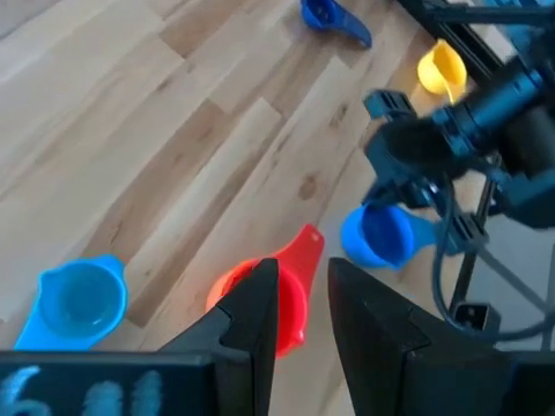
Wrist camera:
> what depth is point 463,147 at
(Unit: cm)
30.7 centimetres
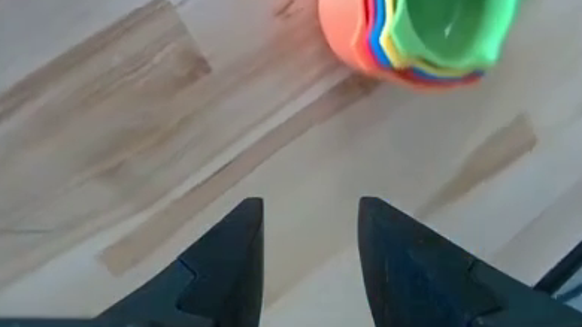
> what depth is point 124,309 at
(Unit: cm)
6.1 centimetres
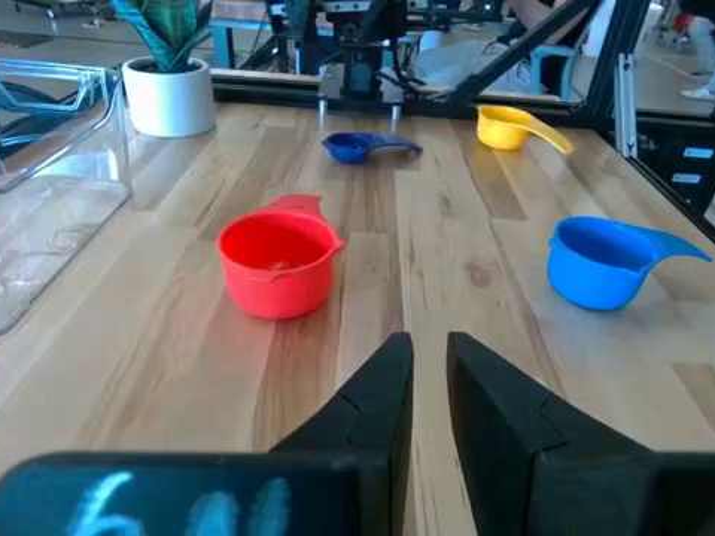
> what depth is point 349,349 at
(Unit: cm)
31.7 centimetres
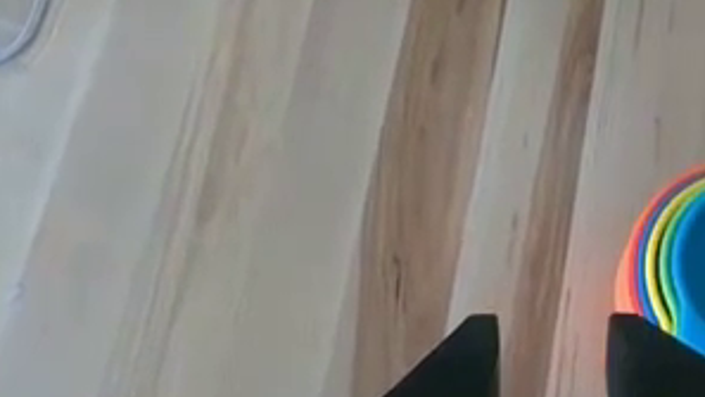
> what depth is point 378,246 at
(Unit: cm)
32.7 centimetres
